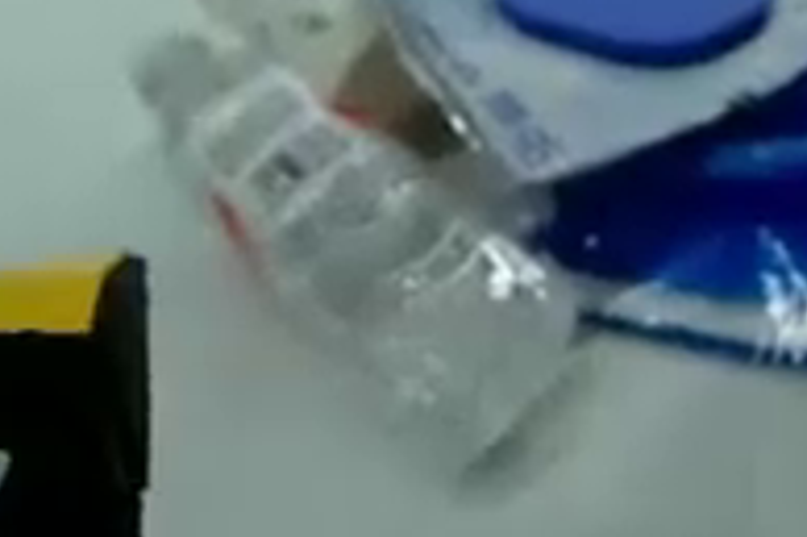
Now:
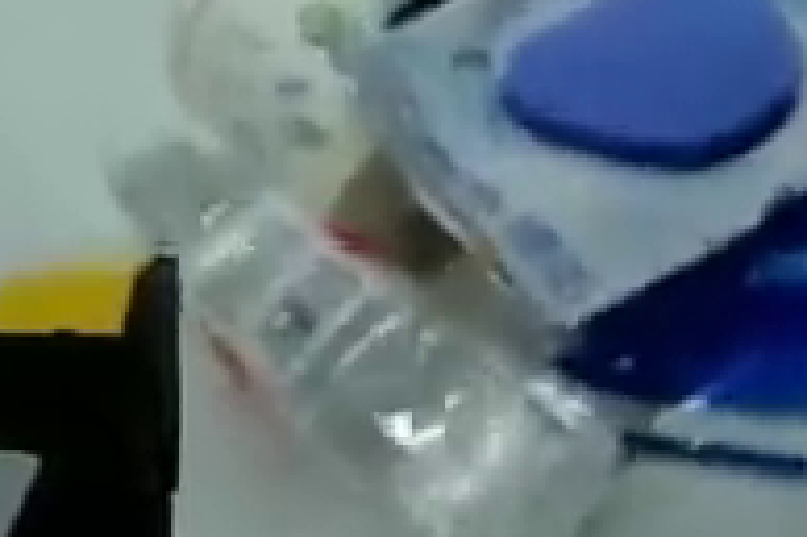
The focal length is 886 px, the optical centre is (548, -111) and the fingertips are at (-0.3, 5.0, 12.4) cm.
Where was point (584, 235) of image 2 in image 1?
[553, 110]
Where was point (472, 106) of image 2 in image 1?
out of view
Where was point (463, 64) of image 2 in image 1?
out of view
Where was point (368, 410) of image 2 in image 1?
[348, 260]
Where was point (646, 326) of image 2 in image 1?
[612, 202]
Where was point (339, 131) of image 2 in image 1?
[342, 20]
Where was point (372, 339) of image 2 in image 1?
[356, 195]
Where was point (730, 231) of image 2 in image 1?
[692, 118]
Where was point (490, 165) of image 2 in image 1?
[475, 47]
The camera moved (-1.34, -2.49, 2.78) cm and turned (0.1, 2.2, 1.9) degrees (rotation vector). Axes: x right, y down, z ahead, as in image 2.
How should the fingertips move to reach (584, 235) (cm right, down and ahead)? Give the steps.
Same point in image 1: (553, 110)
Lens distortion: too large to triangulate
Depth by eye ≈ 20.9 cm
Right of the camera ≈ 0.9 cm
Down from the camera ≈ 8.6 cm
Offset = (right, down, depth) - fingertips = (0.9, 8.6, 20.9) - (-0.3, 5.0, 12.4) = (1.2, 3.6, 8.5) cm
Is that point where the fingertips would close? no
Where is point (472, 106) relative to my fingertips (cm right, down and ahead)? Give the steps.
Same point in image 1: out of view, so can't triangulate
Depth by eye ≈ 24.5 cm
Right of the camera = (x - centre x) · depth / focal length = (472 - 548) · 24.5 / 886 = -2.1 cm
Down from the camera = (y - centre y) · depth / focal length = (106 - (-111)) · 24.5 / 886 = 6.0 cm
Offset = (right, down, depth) - fingertips = (-2.1, 6.0, 24.5) - (-0.3, 5.0, 12.4) = (-1.8, 1.0, 12.1) cm
Is that point where the fingertips would close? no
